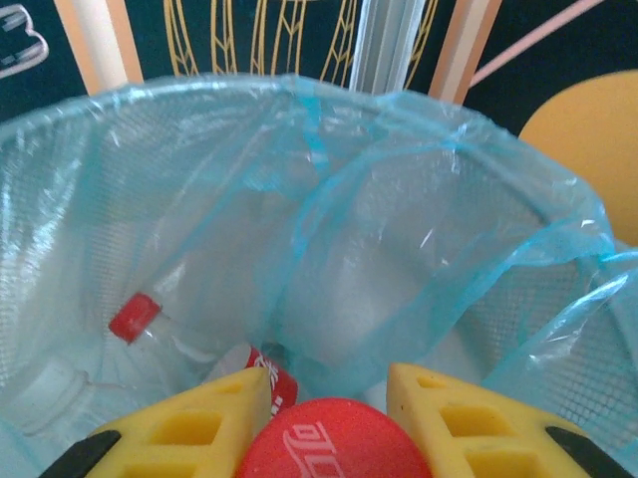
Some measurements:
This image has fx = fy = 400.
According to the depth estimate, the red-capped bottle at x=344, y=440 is 0.063 m from the camera.
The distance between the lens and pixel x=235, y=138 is 0.218 m.
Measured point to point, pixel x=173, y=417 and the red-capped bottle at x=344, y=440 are 0.030 m apart.
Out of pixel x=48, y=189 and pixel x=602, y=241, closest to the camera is pixel x=602, y=241.
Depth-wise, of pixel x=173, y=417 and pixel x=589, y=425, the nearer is pixel x=173, y=417.
